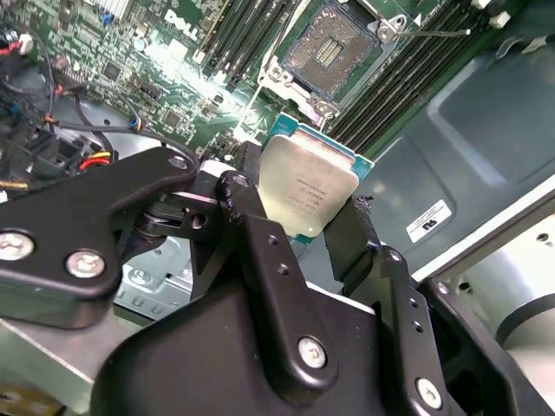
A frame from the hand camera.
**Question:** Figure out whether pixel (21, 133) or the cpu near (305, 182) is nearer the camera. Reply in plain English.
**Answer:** From the camera's viewpoint, the closer of the cpu near (305, 182) and pixel (21, 133) is the cpu near (305, 182).

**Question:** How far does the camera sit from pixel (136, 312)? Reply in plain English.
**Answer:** Pixel (136, 312) sits 32.3cm from the camera.

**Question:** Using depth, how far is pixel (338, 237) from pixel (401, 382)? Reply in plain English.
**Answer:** The Euclidean distance from pixel (338, 237) to pixel (401, 382) measures 8.2cm.

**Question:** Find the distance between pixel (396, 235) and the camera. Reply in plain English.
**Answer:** Pixel (396, 235) has a depth from the camera of 23.4cm.

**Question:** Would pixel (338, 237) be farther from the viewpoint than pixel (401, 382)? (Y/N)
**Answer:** Y

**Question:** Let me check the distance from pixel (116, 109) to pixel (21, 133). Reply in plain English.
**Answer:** A string stretched from pixel (116, 109) to pixel (21, 133) would measure 7.7cm.

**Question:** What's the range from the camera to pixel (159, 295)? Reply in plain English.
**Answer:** In camera coordinates, pixel (159, 295) has a depth of 30.7cm.

